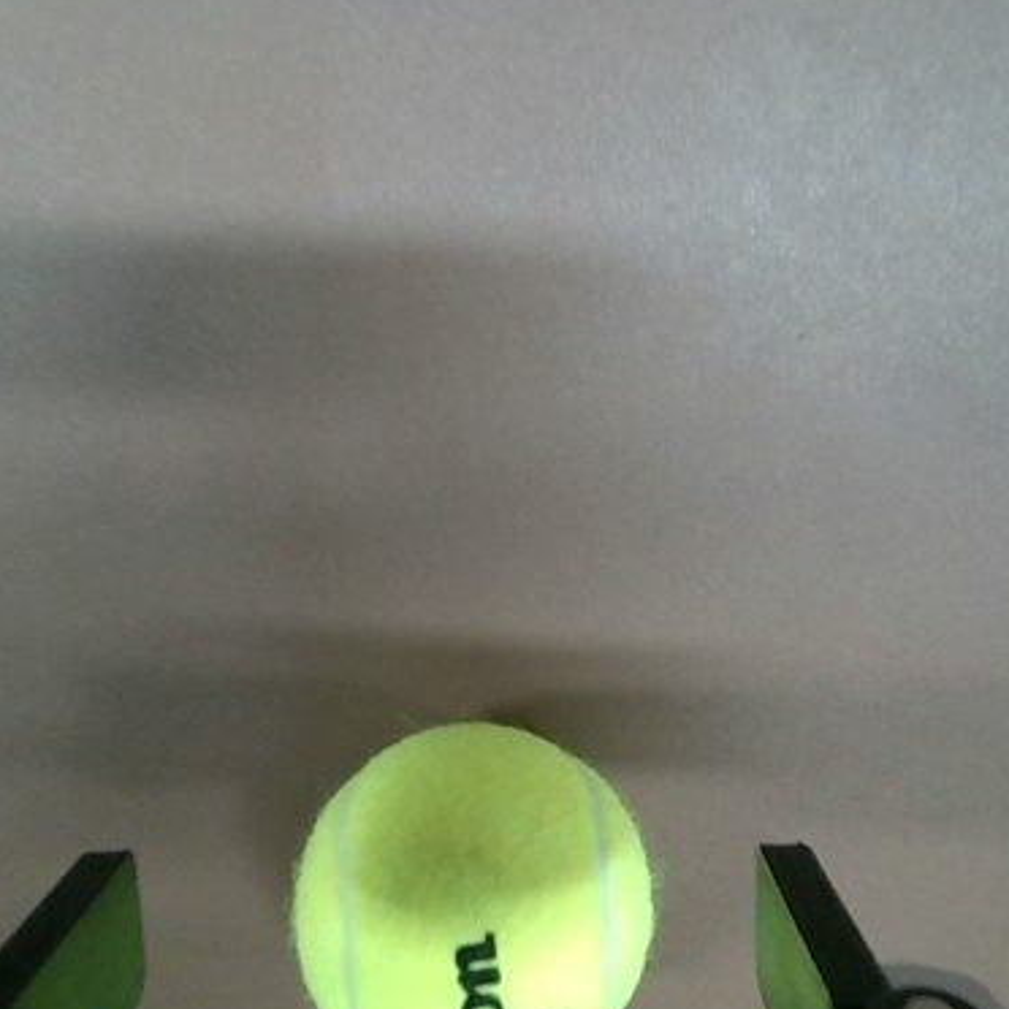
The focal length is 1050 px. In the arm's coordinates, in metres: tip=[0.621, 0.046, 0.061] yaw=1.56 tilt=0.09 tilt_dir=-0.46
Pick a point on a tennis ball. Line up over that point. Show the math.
Tennis ball: pixel (473, 909)
Going straight down, the gripper lands at: (460, 806)
Gap right in the image: about 0.003 m
Gap up in the image: about -0.013 m
Image right, in the arm's axes = (cos(yaw), sin(yaw)) = (cos(1.56), sin(1.56)) = (0.011, 1.000)
Image up, in the arm's axes = (-sin(yaw), cos(yaw)) = (-1.000, 0.011)
Move = gap right * image right + gap up * image up = 0.003 * (0.011, 1.000) + (-0.013) * (-1.000, 0.011) = (0.013, 0.003) m
Goal = tip + move = (0.621, 0.046) + (0.013, 0.003) = (0.634, 0.049) m
Length of the move = sqrt(0.013^2 + 0.003^2) = 0.013 m
Lined up before moving (within 0.02 m)? 0.013 < 0.02, so yes
